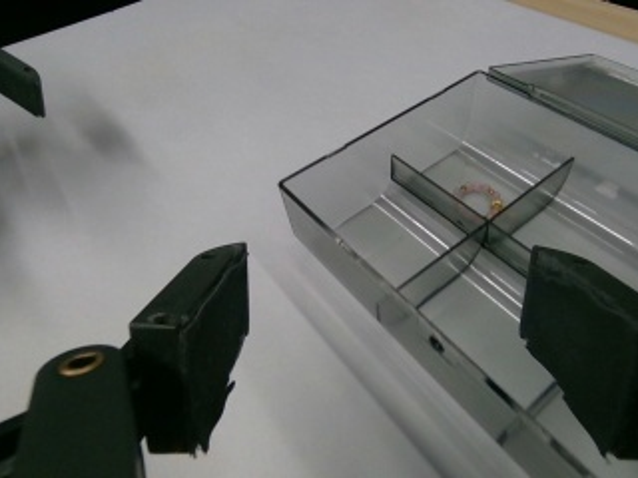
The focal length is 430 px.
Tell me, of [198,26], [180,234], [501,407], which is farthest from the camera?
[198,26]

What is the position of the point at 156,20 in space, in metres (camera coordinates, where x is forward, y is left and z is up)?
(0.422, 0.155, 0.210)

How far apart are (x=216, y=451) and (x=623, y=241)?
19.3cm

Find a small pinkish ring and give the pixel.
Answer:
[481, 198]

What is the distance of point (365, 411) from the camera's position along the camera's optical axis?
161 millimetres

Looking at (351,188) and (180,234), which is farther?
(180,234)

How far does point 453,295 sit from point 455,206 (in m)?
0.040

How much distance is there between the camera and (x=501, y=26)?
32.4cm

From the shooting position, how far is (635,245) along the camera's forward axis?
0.607 ft

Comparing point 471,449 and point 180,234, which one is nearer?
point 471,449

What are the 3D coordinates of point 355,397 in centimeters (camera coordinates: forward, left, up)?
(16.5, -1.4, -6.1)

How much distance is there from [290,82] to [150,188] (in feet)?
0.415

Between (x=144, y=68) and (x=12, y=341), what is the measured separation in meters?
0.243

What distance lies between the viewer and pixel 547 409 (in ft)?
0.488

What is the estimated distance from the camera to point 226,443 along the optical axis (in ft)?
0.533

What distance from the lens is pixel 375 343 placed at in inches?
6.98

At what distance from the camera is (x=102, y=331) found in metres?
0.203

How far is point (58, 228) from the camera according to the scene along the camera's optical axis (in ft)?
0.831
